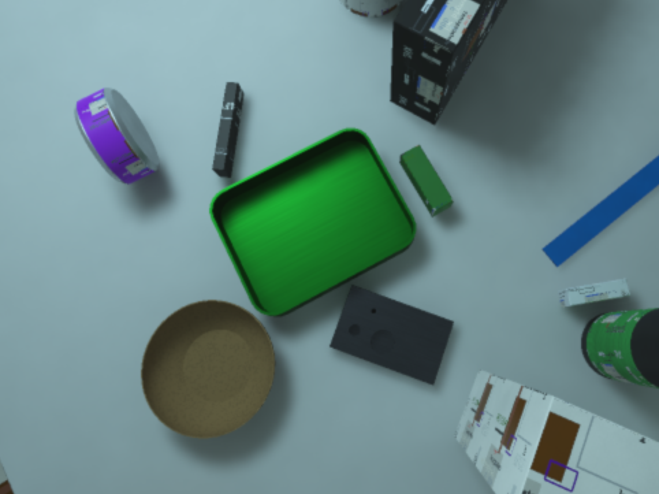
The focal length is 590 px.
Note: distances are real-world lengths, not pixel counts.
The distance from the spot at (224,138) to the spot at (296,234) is 112mm.
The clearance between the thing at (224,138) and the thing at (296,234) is 17mm.
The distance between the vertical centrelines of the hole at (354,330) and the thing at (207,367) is 126mm.
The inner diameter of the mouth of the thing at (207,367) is 109mm.
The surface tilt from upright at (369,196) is 90°.
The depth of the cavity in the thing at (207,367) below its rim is 33mm.
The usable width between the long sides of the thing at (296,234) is 120mm.
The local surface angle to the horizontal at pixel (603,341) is 90°.
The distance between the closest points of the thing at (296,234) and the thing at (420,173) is 18mm.
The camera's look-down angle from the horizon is 81°.
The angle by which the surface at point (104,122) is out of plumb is 84°.
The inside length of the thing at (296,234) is 156mm.
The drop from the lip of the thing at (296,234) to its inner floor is 30mm.
